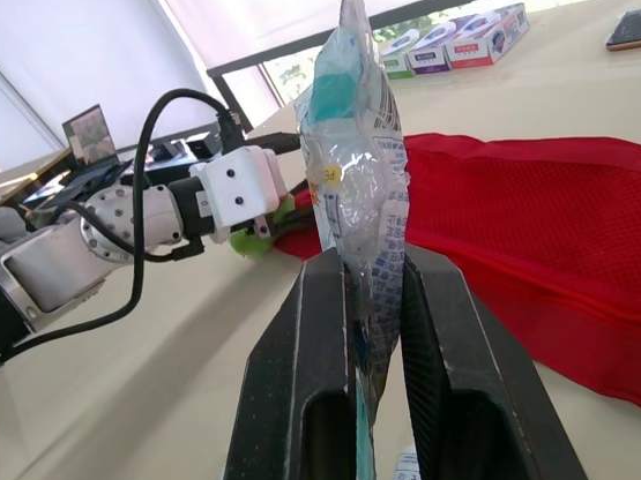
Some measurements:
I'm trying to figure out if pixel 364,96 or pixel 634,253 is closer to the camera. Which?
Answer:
It's pixel 364,96.
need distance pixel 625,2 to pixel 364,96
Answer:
I get 56.1 centimetres.
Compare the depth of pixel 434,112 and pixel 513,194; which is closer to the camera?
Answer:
It looks like pixel 513,194 is nearer.
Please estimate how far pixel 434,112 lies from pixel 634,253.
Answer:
Roughly 30.3 centimetres in a straight line.
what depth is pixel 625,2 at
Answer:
48.5 centimetres.
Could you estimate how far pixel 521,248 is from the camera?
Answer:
Its depth is about 27.5 centimetres.
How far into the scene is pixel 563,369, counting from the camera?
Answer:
It's 21.1 centimetres away.
